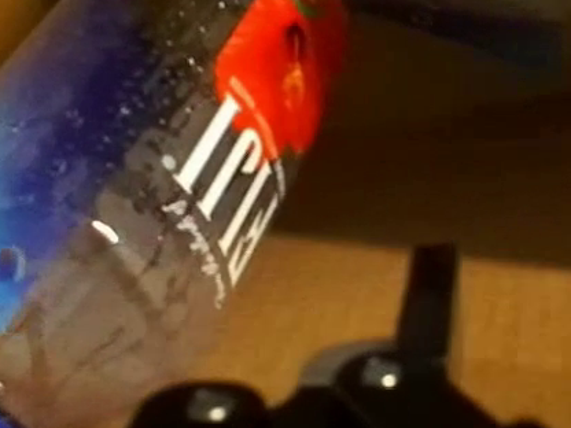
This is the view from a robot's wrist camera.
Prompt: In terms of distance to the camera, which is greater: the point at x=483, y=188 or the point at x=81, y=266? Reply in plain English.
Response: The point at x=483, y=188 is more distant.

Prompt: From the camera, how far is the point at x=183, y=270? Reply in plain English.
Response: About 21.7 cm from the camera.

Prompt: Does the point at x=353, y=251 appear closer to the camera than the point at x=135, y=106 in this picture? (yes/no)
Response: No.

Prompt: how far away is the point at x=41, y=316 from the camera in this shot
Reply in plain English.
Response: Around 21.1 cm.

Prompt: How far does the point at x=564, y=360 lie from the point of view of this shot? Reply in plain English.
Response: I'd say 21.2 cm.

